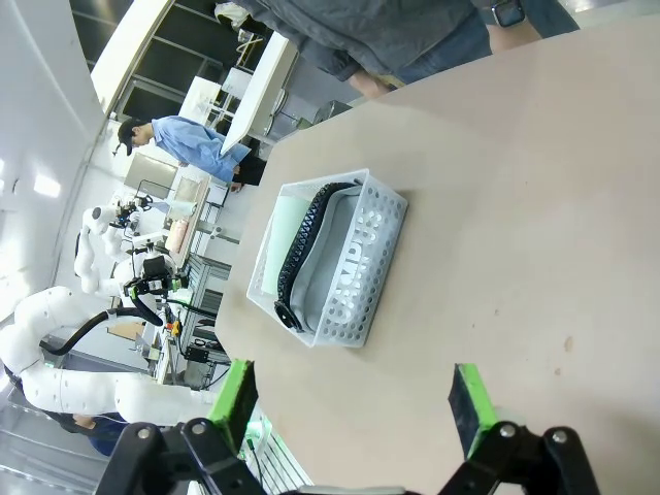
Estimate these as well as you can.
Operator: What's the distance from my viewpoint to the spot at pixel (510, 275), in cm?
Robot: Maybe 29.8 cm.
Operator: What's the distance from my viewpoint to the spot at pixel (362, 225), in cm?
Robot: Maybe 41.0 cm.
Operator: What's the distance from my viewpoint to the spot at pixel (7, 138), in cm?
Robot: Maybe 242.5 cm.
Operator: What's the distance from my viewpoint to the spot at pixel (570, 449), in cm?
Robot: Maybe 8.3 cm.
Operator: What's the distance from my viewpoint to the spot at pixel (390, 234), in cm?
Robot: Maybe 43.9 cm.
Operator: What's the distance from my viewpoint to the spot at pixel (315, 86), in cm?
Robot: Maybe 309.5 cm.
